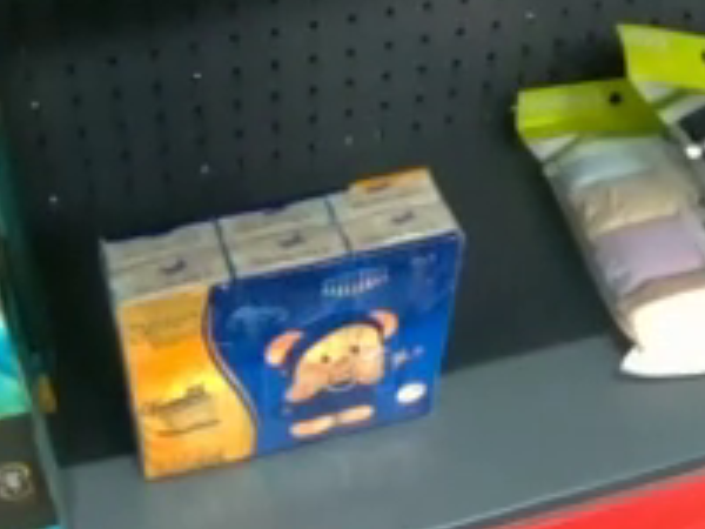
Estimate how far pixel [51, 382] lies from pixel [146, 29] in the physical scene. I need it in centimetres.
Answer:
20.9 centimetres.
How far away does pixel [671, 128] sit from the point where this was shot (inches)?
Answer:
27.4 inches.
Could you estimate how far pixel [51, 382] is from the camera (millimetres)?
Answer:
626 millimetres.
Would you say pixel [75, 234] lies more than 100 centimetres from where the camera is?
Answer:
Nope.
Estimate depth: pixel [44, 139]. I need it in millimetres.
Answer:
680 millimetres.
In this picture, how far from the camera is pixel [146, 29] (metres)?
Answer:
0.660 metres.
